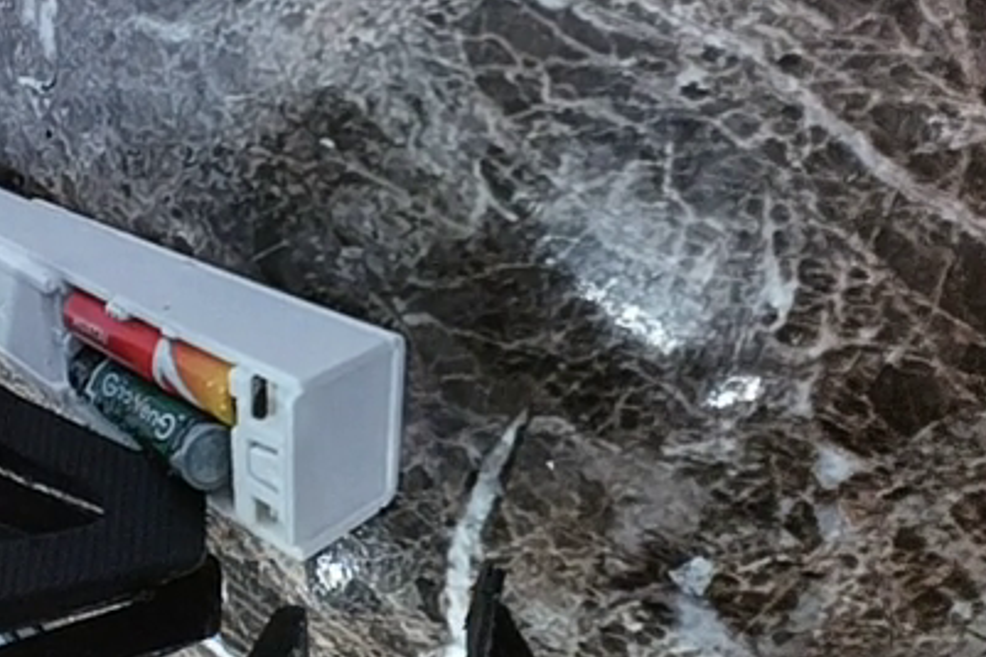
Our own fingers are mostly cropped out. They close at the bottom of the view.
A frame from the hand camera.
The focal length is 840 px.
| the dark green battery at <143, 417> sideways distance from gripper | Left by 4 cm |
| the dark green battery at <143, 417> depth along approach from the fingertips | 3 cm |
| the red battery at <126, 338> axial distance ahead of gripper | 4 cm |
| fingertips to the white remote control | 4 cm |
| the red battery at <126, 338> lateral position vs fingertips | Left by 4 cm |
